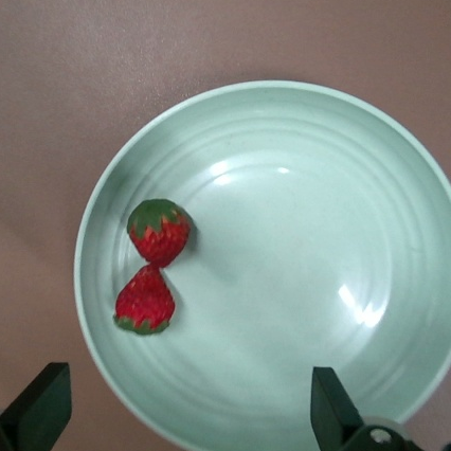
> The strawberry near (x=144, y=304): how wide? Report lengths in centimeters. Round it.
3 centimeters
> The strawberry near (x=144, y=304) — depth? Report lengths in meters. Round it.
0.21 meters
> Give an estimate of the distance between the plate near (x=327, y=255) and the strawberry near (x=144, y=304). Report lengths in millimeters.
101 millimeters
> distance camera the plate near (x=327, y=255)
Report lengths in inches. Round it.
9 inches
